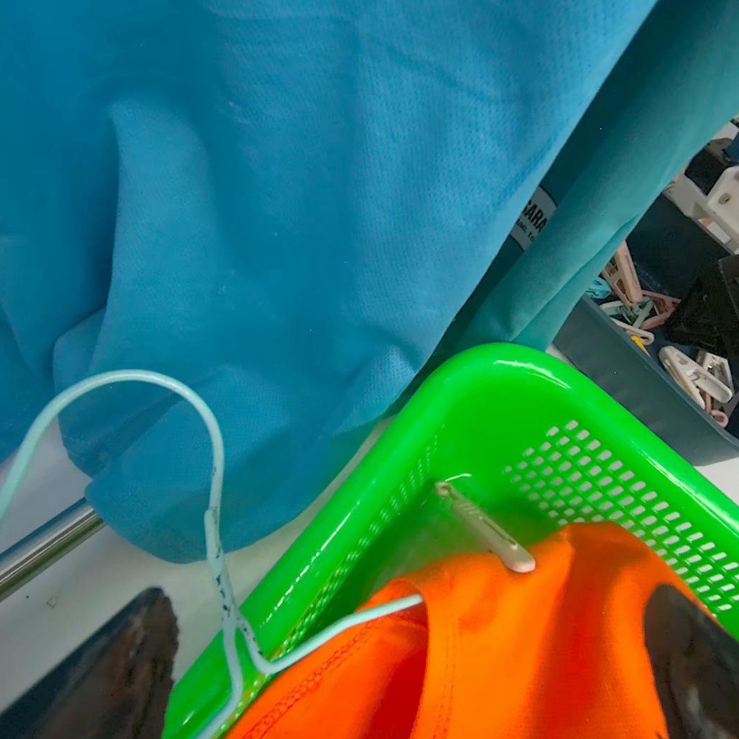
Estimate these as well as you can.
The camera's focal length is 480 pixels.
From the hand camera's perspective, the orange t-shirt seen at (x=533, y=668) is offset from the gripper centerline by 0.13 metres down.
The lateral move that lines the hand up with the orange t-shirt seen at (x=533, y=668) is 0.06 metres right.
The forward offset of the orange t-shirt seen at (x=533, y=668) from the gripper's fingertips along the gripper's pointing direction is 0.07 metres.
